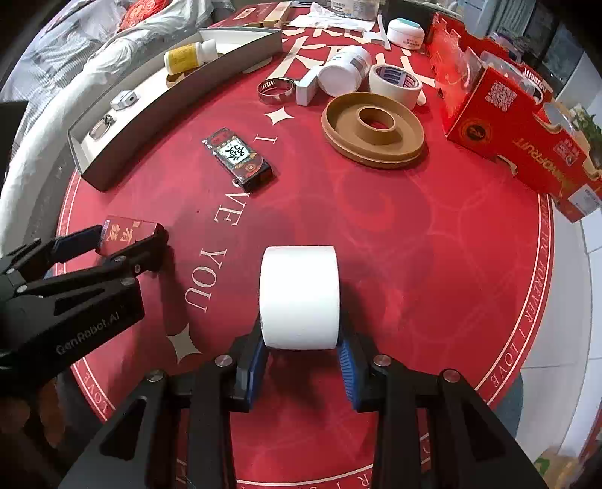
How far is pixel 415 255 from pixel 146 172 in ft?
0.747

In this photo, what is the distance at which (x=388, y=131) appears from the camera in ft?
0.485

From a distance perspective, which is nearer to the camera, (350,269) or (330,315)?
(330,315)

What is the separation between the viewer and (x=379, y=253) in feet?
0.453

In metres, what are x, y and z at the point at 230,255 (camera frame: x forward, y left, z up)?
(0.140, 0.046, 0.001)

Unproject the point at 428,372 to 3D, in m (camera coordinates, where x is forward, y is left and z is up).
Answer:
(0.116, -0.077, -0.071)

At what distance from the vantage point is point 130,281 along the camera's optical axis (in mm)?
80

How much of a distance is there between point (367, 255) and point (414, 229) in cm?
4.0

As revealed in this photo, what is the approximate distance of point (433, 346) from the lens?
120mm

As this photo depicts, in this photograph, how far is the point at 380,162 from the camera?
150 millimetres

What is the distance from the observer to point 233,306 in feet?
0.429

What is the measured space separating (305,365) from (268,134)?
6.68 inches

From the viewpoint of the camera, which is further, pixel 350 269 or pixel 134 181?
pixel 134 181

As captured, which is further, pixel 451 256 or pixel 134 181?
pixel 134 181

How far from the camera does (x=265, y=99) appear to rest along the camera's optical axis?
0.581ft

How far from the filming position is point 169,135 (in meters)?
0.177

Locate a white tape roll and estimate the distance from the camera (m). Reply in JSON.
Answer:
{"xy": [299, 297], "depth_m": 0.085}

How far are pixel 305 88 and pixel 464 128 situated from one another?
0.144 metres
